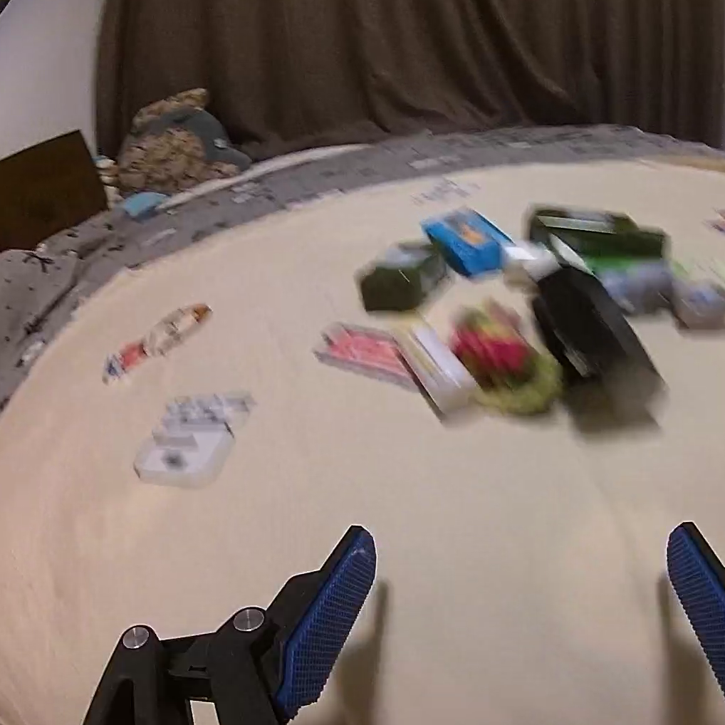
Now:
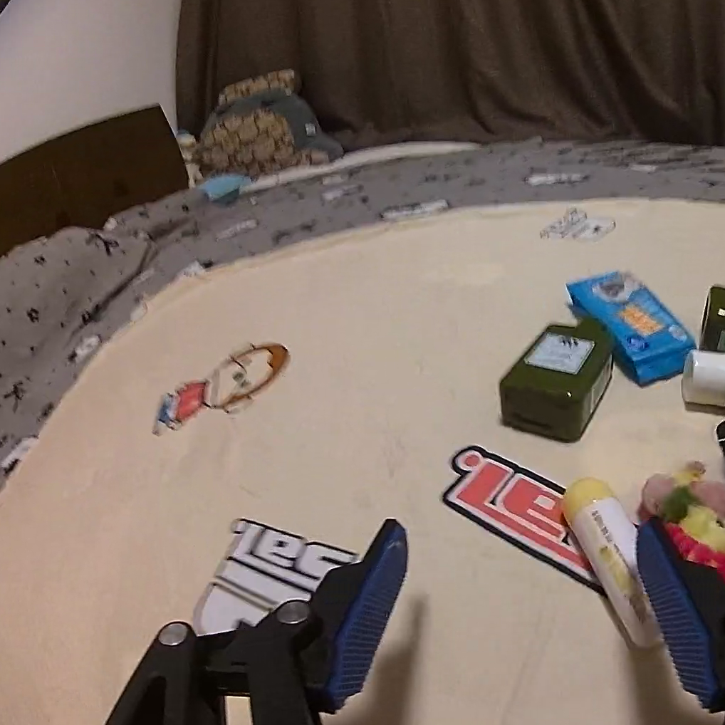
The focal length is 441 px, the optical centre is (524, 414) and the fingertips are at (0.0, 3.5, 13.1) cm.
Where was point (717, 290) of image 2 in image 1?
[535, 207]
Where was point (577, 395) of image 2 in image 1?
[412, 281]
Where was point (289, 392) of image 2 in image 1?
[211, 331]
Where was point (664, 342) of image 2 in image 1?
[489, 247]
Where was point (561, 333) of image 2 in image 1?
[404, 248]
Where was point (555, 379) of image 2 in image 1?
[396, 273]
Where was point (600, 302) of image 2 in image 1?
[444, 231]
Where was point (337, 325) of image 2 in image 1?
[247, 283]
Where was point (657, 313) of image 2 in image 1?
[489, 232]
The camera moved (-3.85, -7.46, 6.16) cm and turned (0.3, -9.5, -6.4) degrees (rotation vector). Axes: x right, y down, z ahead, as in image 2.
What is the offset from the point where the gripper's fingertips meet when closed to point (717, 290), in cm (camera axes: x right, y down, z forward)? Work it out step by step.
Match in image 1: (535, 207)
Lens distortion: too large to triangulate
Estimated depth: about 24.2 cm
Right of the camera: about 11.7 cm
Down from the camera: about -7.6 cm
From the fingertips = (right, down, depth) - fingertips = (11.7, -7.6, 24.2) - (0.0, 3.5, 13.1) = (11.7, -11.1, 11.1) cm
If I closed now, would that point be between the fingertips? no
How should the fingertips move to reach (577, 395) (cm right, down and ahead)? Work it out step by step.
Match in image 1: (412, 281)
Lens distortion: too large to triangulate
Estimated depth: about 18.8 cm
Right of the camera = (x - centre x) * depth / focal length = (577 - 524) * 18.8 / 441 = 2.3 cm
Down from the camera = (y - centre y) * depth / focal length = (395 - 414) * 18.8 / 441 = -0.8 cm
From the fingertips = (right, down, depth) - fingertips = (2.3, -0.8, 18.8) - (0.0, 3.5, 13.1) = (2.3, -4.3, 5.7) cm
If I closed now, would that point be between the fingertips? no
